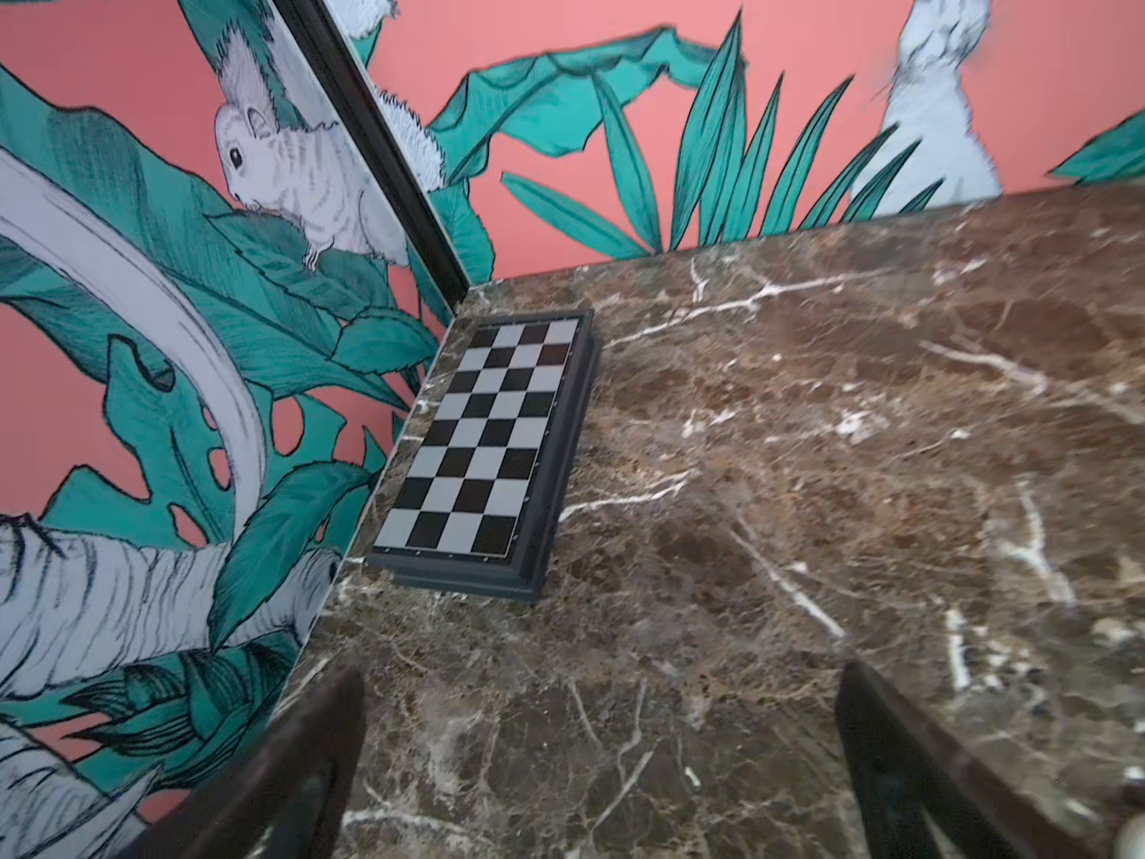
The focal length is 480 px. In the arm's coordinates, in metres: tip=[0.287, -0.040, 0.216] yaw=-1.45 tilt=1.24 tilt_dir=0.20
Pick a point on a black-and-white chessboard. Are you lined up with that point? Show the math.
Black-and-white chessboard: at (468, 529)
Spot straight below the gripper: (691, 822)
Gap right in the picture ≈ -0.129 m
Gap up in the picture ≈ 0.154 m
Picture right, in the arm's axes = (cos(yaw), sin(yaw)) = (cos(-1.45), sin(-1.45)) = (0.121, -0.993)
Picture up, in the arm's axes = (-sin(yaw), cos(yaw)) = (0.993, 0.121)
Move = gap right × picture right + gap up × picture up = -0.129 × (0.121, -0.993) + 0.154 × (0.993, 0.121) = (0.137, 0.147) m
New position = tip + move = (0.287, -0.040) + (0.137, 0.147) = (0.424, 0.107) m
Distance to move = √(0.137² + 0.147²) = 0.201 m
Lined up (within 0.02 m)? 0.201 ≥ 0.02, so no
